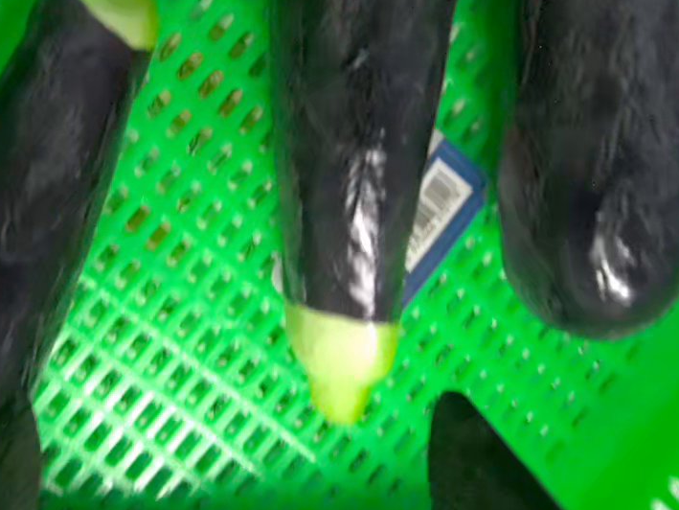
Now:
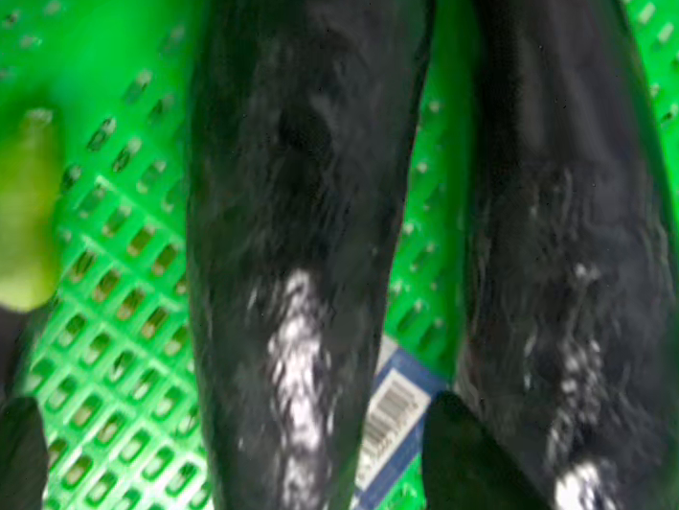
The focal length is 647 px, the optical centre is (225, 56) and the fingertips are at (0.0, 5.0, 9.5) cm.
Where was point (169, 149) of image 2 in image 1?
out of view
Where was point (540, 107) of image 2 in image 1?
out of view
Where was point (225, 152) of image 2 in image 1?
out of view
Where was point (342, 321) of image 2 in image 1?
[417, 37]
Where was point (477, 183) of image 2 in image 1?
out of view
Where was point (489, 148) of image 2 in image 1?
out of view
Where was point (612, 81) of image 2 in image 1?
out of view
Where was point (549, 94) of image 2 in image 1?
out of view
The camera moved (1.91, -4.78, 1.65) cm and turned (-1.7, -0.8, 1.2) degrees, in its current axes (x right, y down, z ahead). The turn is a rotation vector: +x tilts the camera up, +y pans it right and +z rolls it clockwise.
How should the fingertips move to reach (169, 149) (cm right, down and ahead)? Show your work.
In image 1: out of view, so can't triangulate
Depth ~ 13.6 cm
Right of the camera ~ -1.2 cm
Down from the camera ~ 1.8 cm
Offset = (right, down, depth) - fingertips = (-1.2, 1.8, 13.6) - (0.0, 5.0, 9.5) = (-1.2, -3.2, 4.1) cm
Between the fingers? no
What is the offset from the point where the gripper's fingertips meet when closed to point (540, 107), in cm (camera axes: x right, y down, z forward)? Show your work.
In image 1: out of view, so can't triangulate
Depth ~ 10.6 cm
Right of the camera = (x - centre x) * depth / focal length = (540 - 225) * 10.6 / 647 = 5.2 cm
Down from the camera = (y - centre y) * depth / focal length = (107 - 56) * 10.6 / 647 = 0.8 cm
Offset = (right, down, depth) - fingertips = (5.2, 0.8, 10.6) - (0.0, 5.0, 9.5) = (5.2, -4.2, 1.1) cm
Between the fingers? no
